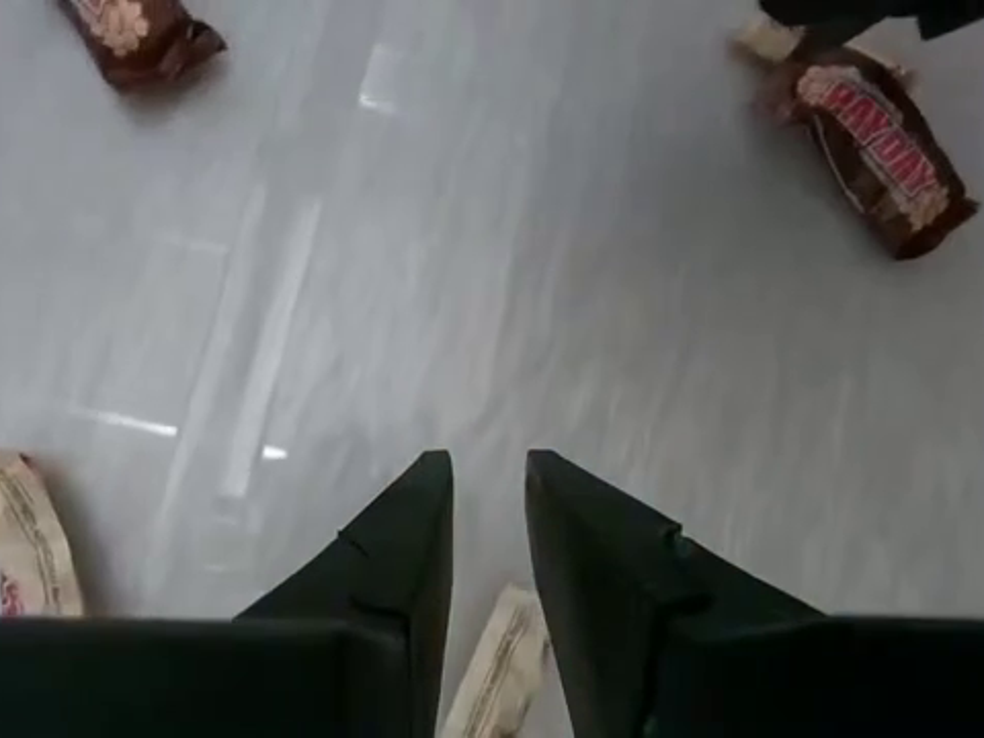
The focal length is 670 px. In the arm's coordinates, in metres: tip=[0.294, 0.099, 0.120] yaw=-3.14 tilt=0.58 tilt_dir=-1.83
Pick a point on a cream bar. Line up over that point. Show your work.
Cream bar: at (495, 657)
Going straight down, the gripper lands at: (406, 506)
Offset right in the picture ≈ 0.026 m
Offset up in the picture ≈ -0.046 m
Picture right, in the arm's axes = (cos(yaw), sin(yaw)) = (cos(-3.14), sin(-3.14)) = (-1.000, -0.002)
Picture up, in the arm's axes = (-sin(yaw), cos(yaw)) = (0.002, -1.000)
Move = offset right × picture right + offset up × picture up = 0.026 × (-1.000, -0.002) + (-0.046) × (0.002, -1.000) = (-0.026, 0.046) m
New position = tip + move = (0.294, 0.099) + (-0.026, 0.046) = (0.268, 0.145) m
Distance to move = √((-0.026)² + 0.046²) = 0.053 m
Lined up before moving (within 0.02 m)? 0.053 ≥ 0.02, so no
